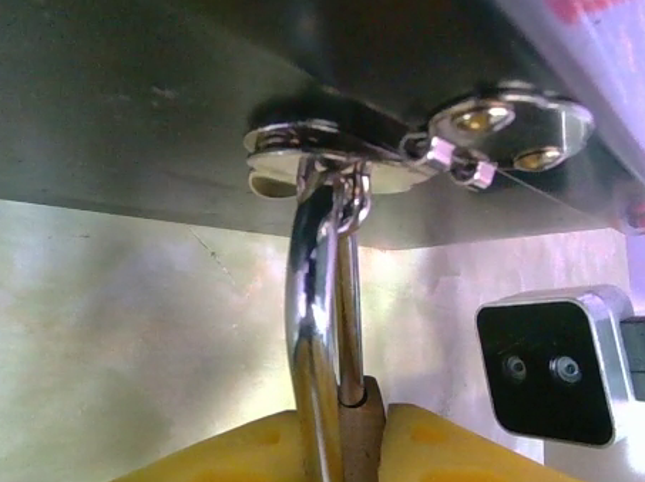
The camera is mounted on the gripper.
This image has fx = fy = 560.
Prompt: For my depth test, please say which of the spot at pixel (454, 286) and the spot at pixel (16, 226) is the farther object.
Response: spot at pixel (454, 286)

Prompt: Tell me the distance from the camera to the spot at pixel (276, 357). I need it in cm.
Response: 13.7

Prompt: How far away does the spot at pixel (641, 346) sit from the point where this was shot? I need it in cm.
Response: 14.9

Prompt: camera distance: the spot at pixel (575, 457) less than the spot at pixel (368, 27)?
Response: no

